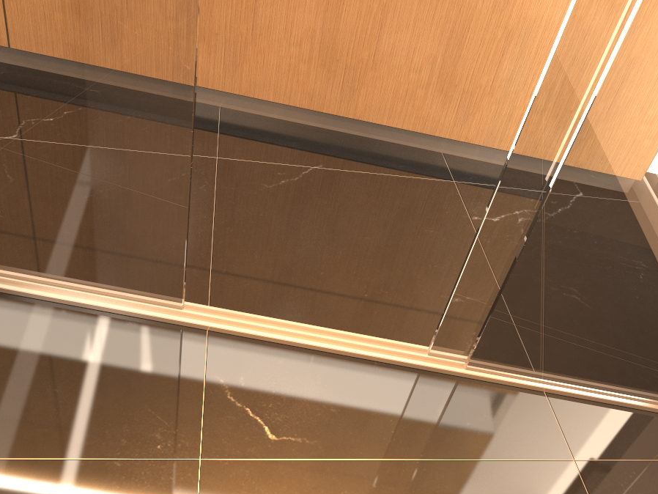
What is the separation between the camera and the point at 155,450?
1.57m

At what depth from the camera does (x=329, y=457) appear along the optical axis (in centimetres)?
164

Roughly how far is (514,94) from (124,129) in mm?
1728

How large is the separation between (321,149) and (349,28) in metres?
0.51

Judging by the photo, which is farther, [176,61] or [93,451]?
[93,451]

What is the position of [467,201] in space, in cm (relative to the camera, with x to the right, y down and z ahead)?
(57, -19, 267)

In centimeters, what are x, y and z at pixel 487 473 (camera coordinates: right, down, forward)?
(41, 59, 168)

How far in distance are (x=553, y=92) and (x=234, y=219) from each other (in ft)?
4.09

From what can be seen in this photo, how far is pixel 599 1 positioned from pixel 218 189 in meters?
1.52

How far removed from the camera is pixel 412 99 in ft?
8.98

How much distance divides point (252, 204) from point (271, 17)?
2.53ft

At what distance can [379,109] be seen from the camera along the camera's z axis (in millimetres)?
2780

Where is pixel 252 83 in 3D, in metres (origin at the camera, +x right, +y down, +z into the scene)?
(-0.32, -0.69, 2.76)

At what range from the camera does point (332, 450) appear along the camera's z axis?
5.44 ft

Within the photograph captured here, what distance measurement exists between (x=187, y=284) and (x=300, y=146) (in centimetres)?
97

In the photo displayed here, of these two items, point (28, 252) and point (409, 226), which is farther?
point (409, 226)

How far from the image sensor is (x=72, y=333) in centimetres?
179

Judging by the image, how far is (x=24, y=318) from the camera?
1.81 meters

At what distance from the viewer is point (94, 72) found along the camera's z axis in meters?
1.46

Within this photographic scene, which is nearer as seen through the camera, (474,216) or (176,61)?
(176,61)

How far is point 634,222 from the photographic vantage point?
5.08 feet

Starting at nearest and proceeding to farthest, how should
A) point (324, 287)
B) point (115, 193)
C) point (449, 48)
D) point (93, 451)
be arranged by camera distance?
point (93, 451)
point (115, 193)
point (324, 287)
point (449, 48)

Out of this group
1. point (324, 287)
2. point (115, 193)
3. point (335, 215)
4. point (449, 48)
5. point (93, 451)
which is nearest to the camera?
point (93, 451)
